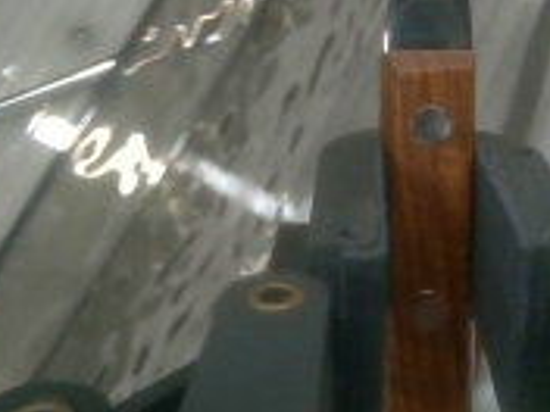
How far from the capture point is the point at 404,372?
0.088m

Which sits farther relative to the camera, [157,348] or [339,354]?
[157,348]

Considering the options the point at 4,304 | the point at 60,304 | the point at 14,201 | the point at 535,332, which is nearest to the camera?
the point at 535,332

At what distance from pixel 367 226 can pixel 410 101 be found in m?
0.018

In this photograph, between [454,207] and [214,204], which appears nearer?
[454,207]

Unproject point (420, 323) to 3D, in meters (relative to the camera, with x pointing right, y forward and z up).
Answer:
(0.019, 0.087, -0.015)

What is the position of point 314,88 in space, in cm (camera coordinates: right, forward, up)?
(1.3, 21.0, 3.7)

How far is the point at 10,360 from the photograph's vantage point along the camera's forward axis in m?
0.177

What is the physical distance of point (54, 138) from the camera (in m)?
0.259

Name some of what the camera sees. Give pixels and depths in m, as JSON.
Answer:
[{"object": "fork", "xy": [423, 154], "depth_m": 0.082}]

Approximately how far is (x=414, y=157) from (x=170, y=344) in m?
0.122

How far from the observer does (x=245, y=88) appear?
0.172 m

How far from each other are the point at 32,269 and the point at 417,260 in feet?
0.366

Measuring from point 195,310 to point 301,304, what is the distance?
0.130 meters

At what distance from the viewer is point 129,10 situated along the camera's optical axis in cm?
27.2

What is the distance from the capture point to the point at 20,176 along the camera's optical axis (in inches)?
10.09

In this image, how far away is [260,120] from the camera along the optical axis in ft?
0.612

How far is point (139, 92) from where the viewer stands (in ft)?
0.592
